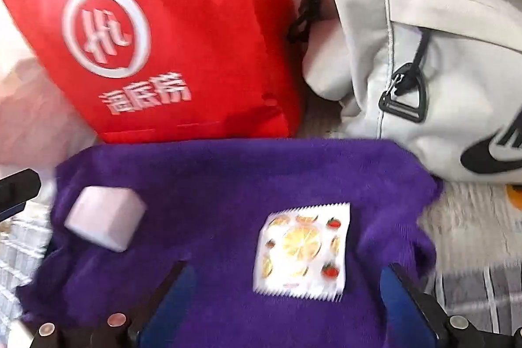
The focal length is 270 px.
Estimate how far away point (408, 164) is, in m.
0.170
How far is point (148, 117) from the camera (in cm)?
21.2
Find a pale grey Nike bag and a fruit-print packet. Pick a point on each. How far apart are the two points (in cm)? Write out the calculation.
Pale grey Nike bag: at (461, 59), depth ~ 12.4 cm
Fruit-print packet: at (300, 255), depth ~ 18.0 cm
Gap in the image plane ~ 15.6 cm
Depth gap = 18.0 - 12.4 = 5.6 cm
Distance = sqrt(gap in the image plane**2 + depth gap**2) = sqrt(15.6**2 + 5.6**2) = 16.6 cm
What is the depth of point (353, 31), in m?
0.147
